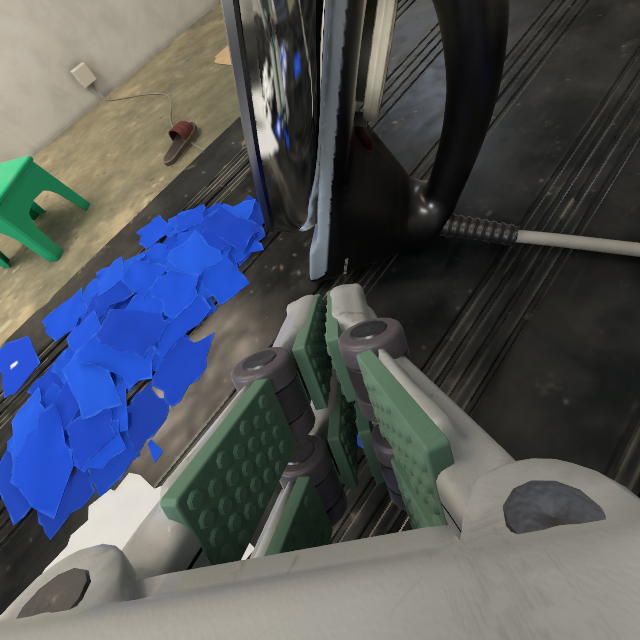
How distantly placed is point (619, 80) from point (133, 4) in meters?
2.837

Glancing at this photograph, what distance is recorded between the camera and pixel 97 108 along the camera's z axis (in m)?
2.156

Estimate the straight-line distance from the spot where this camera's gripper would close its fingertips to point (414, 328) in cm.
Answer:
9.5

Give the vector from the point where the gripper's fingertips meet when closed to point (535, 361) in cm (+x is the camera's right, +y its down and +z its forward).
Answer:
(10.1, 0.3, 5.4)

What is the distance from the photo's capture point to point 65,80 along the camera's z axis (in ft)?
6.693

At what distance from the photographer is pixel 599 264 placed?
7.73 inches

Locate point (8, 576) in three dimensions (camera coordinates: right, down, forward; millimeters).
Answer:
(-180, 148, 207)

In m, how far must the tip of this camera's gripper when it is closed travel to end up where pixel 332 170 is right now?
0.095

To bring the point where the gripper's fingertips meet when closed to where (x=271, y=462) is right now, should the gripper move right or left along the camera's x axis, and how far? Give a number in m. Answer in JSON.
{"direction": "left", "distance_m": 0.019}

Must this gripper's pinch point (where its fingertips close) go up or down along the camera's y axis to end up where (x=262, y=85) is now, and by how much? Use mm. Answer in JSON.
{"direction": "up", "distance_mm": 98}

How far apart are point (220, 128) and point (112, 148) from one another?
0.650 meters

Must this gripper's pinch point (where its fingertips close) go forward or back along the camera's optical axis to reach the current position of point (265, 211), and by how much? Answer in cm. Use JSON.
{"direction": "forward", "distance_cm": 5.4}

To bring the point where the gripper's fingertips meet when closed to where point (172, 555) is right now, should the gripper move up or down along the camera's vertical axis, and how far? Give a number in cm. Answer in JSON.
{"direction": "down", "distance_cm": 1.7}

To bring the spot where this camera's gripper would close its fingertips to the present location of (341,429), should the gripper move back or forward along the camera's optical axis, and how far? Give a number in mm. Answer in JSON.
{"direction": "back", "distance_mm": 19}

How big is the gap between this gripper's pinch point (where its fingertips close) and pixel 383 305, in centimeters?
10.4

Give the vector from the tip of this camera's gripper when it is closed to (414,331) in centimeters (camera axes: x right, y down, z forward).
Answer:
(4.7, -1.1, 8.1)

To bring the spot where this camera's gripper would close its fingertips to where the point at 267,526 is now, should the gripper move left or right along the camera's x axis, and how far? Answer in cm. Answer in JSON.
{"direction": "left", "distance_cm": 2.1}

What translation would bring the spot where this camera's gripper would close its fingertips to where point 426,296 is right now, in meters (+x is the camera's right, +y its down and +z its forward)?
(0.056, -0.032, 0.090)

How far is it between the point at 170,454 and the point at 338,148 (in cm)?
19.3

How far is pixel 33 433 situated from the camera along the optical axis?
0.247 meters
